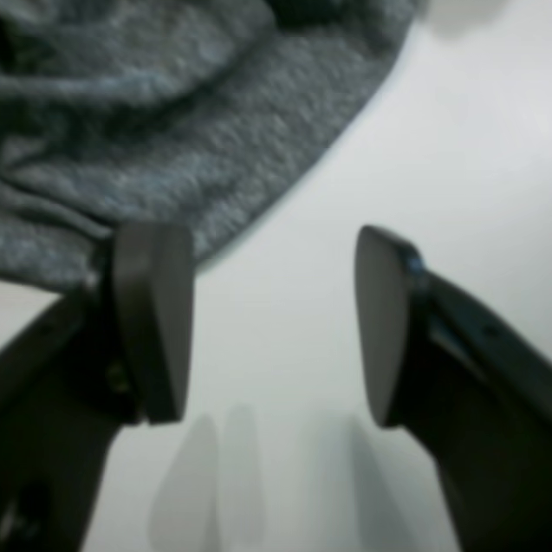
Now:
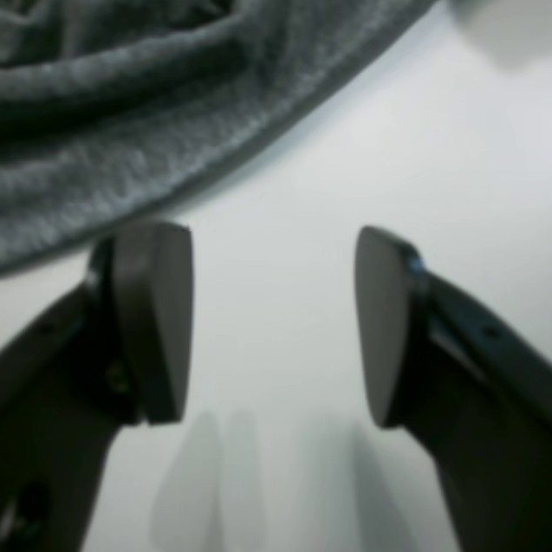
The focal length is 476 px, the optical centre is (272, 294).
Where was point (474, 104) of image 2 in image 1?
[417, 71]
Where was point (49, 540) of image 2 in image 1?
on the gripper
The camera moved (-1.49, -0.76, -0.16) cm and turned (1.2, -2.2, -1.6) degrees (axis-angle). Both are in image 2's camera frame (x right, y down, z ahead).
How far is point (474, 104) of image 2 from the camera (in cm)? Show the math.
In image 1: (417, 71)
Lens distortion: small
Without the rotation = (417, 71) rotated by (-1.2, 2.2, 1.6) degrees = (442, 85)
Shift in x = 442 - 474 = -32 px
Pixels from centre = 442 - 272 = 170 px
Depth = (focal length * move right - pixels from centre * move ahead) / shift = (476 * (-1.49) - 170 * (-0.16)) / (-32) = (-709.24 - (-27.2)) / (-32) = -682.04 / (-32) = 21.3 cm
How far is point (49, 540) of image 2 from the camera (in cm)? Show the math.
In image 1: it moves with the camera, so can't triangulate
Depth ≈ 7.2 cm
